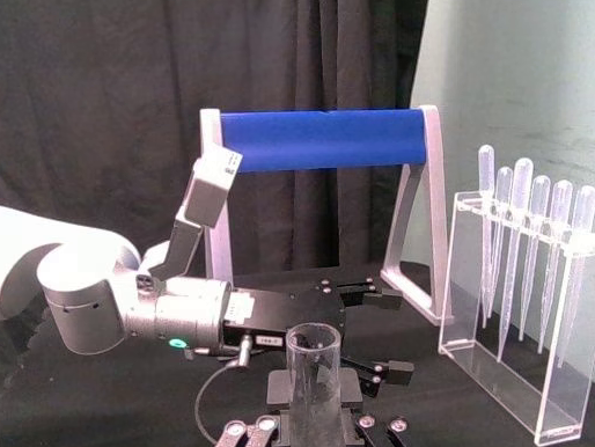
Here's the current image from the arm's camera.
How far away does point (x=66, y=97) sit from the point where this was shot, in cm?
112.7 cm

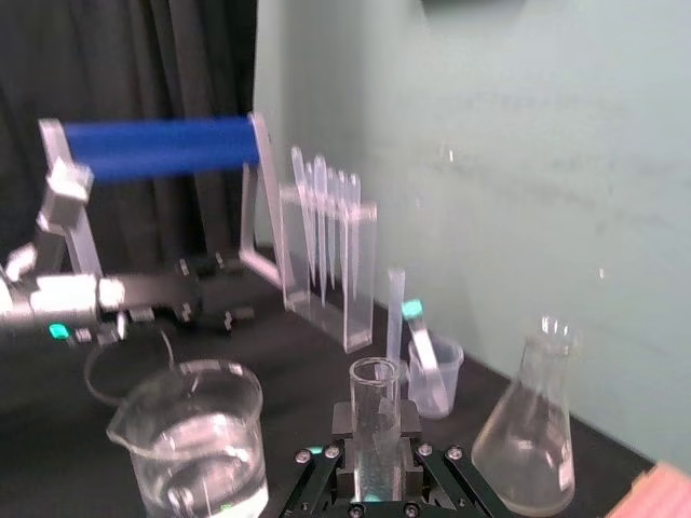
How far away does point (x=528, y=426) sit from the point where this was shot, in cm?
32.9 cm

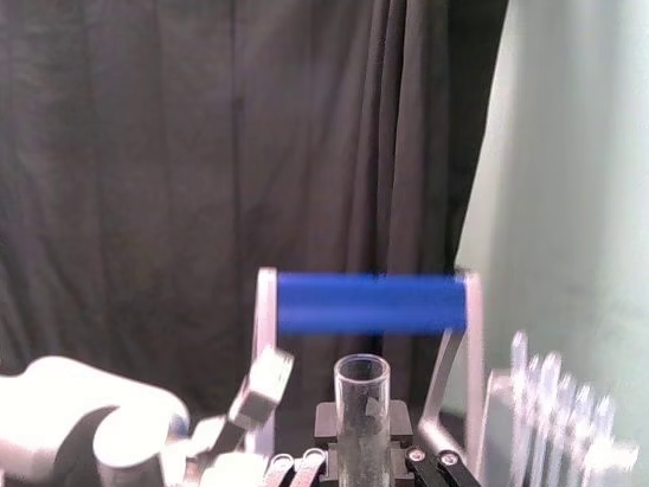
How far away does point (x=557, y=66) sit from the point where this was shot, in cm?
102.9 cm

